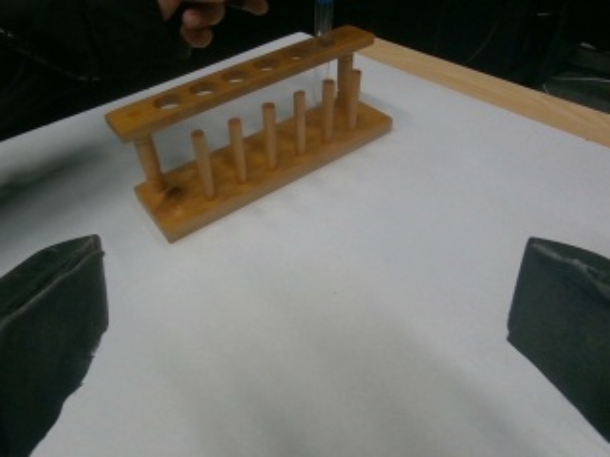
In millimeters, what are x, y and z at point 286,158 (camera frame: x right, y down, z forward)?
(-17, -61, 362)

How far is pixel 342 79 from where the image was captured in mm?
396

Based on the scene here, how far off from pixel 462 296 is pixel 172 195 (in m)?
0.226

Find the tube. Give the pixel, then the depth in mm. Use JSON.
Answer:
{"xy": [323, 19], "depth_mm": 351}

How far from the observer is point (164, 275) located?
0.290 m

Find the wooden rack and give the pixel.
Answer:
(262, 122)

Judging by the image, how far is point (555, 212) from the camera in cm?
32.9

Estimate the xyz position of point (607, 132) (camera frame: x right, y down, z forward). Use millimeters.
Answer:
(297, -96, 439)

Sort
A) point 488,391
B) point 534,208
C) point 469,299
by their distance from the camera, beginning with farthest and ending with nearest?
1. point 534,208
2. point 469,299
3. point 488,391

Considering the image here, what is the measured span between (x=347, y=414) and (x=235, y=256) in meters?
0.134

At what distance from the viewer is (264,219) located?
329mm

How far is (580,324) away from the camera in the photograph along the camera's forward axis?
0.077 meters

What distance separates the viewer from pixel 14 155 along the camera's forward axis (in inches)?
15.96

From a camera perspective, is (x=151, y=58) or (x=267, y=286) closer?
(x=267, y=286)

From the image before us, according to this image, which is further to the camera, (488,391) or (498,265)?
(498,265)

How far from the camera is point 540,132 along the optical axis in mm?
407

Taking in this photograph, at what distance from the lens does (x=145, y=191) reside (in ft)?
1.095

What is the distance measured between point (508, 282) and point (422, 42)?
143.7cm

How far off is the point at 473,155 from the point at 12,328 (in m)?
0.389
